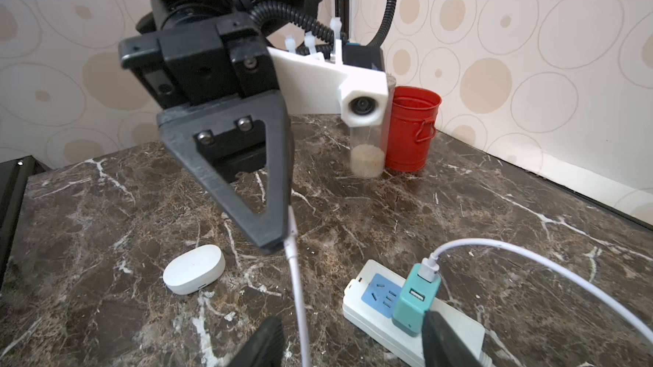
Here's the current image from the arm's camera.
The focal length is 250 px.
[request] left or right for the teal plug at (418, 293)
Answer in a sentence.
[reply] The teal plug at (418, 293) lies to the gripper's right.
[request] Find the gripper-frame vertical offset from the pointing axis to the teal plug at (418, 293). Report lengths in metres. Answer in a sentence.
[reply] For the arm to point straight at the teal plug at (418, 293), its up/down shift in the gripper's frame is 0.08m down.
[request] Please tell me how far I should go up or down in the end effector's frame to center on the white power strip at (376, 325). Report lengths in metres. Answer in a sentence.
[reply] For the arm to point straight at the white power strip at (376, 325), its up/down shift in the end effector's frame is 0.12m down.
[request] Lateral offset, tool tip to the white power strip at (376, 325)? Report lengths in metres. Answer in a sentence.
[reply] With respect to the gripper tips, the lateral displacement of the white power strip at (376, 325) is 0.02m to the right.
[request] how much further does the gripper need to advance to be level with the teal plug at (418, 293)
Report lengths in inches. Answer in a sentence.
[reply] In the pointing direction, the distance still to close between the jaws and the teal plug at (418, 293) is 3in.
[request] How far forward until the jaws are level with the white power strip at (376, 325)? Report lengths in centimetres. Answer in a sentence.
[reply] The axial distance from the jaws to the white power strip at (376, 325) is 9cm.
